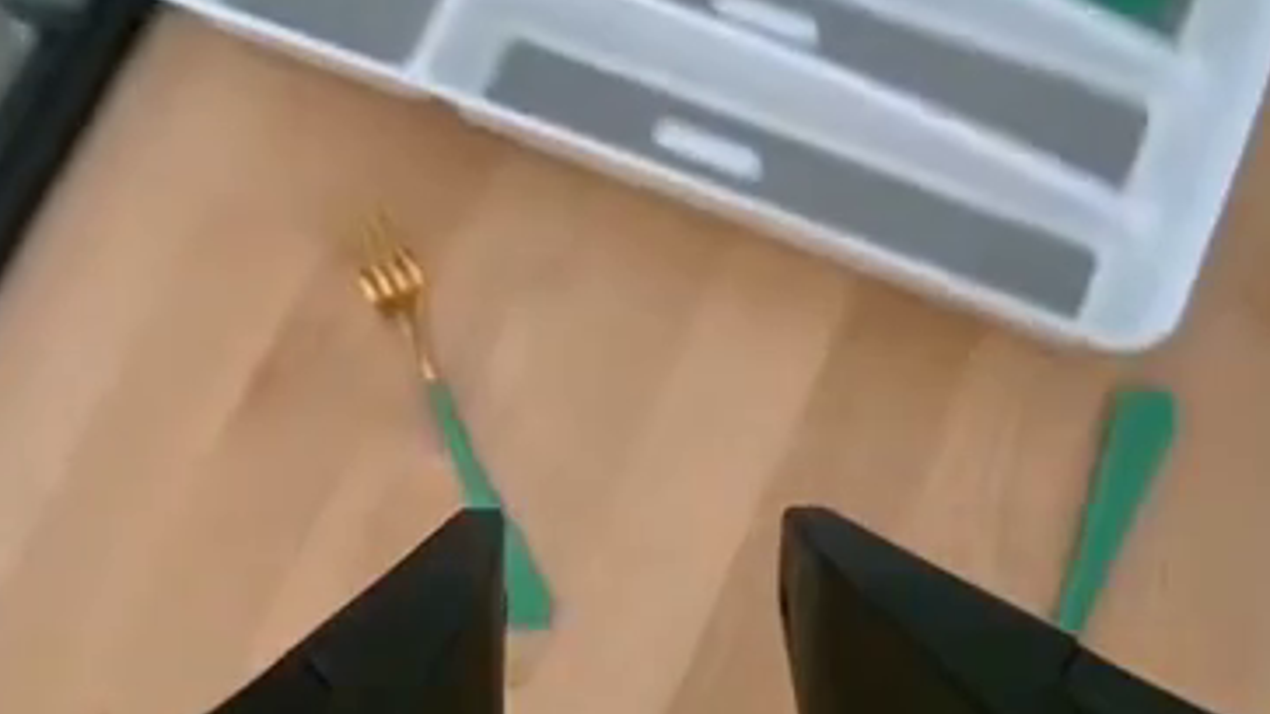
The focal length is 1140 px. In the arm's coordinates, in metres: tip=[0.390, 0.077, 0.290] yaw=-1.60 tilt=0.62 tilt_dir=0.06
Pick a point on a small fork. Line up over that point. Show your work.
Small fork: pixel (442, 400)
Spot straight below the gripper: (624, 655)
Error right in the picture ~ -0.064 m
Error up in the picture ~ 0.091 m
Picture right, in the arm's axes = (cos(yaw), sin(yaw)) = (cos(-1.60), sin(-1.60)) = (-0.029, -1.000)
Picture up, in the arm's axes = (-sin(yaw), cos(yaw)) = (1.000, -0.029)
Move = error right * picture right + error up * picture up = -0.064 * (-0.029, -1.000) + 0.091 * (1.000, -0.029) = (0.093, 0.061) m
Target = tip + move = (0.390, 0.077) + (0.093, 0.061) = (0.483, 0.138) m
Distance to move = sqrt(0.093**2 + 0.061**2) = 0.111 m
Already lined up (within 0.02 m)? 0.111 >= 0.02, so no
